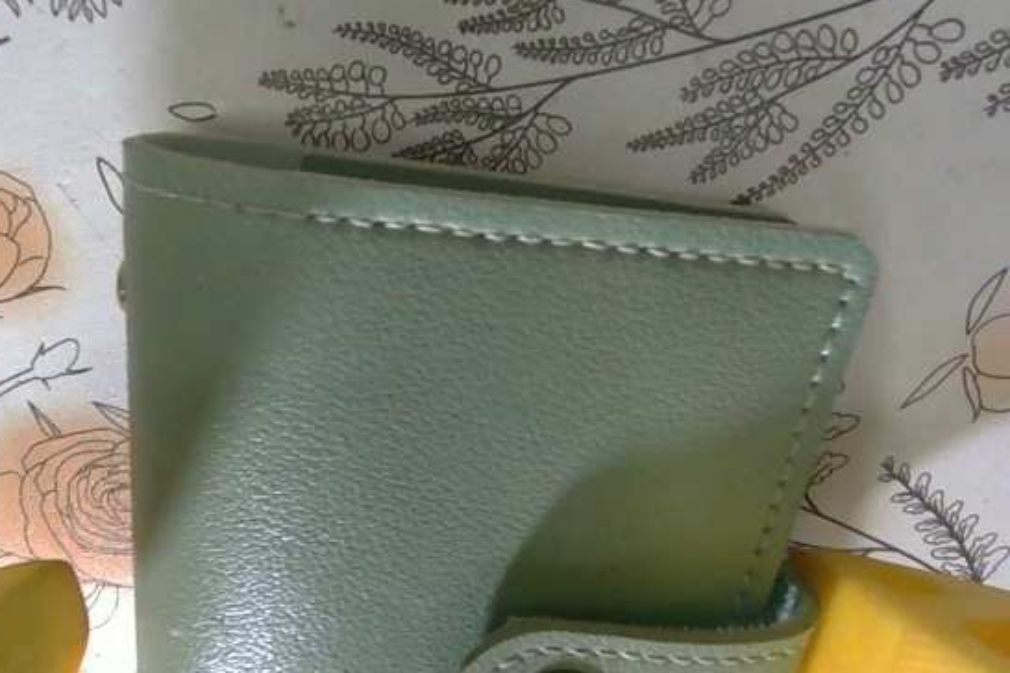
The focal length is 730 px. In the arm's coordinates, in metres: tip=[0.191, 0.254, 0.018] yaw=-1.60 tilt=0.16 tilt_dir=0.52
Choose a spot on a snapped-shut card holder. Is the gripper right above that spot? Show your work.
Snapped-shut card holder: pixel (474, 431)
Spot straight below the gripper: (432, 594)
Gap right in the picture ~ 0.005 m
Gap up in the picture ~ 0.030 m
Picture right, in the arm's axes = (cos(yaw), sin(yaw)) = (cos(-1.60), sin(-1.60)) = (-0.029, -1.000)
Picture up, in the arm's axes = (-sin(yaw), cos(yaw)) = (1.000, -0.029)
Move = gap right * picture right + gap up * picture up = 0.005 * (-0.029, -1.000) + 0.030 * (1.000, -0.029) = (0.030, -0.006) m
New position = tip + move = (0.191, 0.254) + (0.030, -0.006) = (0.221, 0.248) m
Distance to move = sqrt(0.030**2 + (-0.006)**2) = 0.031 m
Lined up (within 0.02 m)? 0.031 >= 0.02, so no
